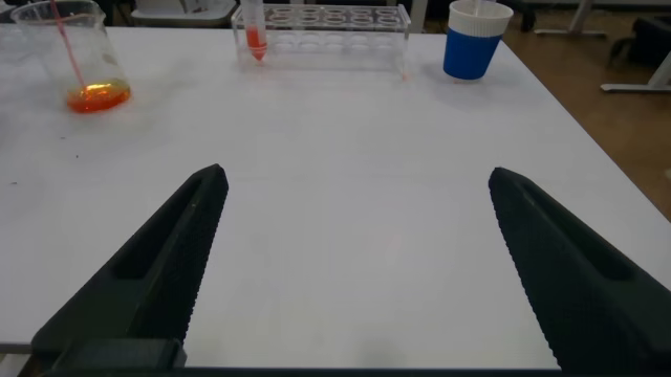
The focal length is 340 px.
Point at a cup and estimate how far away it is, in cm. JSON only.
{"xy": [474, 30], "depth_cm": 42.9}
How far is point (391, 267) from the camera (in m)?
0.267
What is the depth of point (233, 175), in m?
0.339
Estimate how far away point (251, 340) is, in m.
0.225
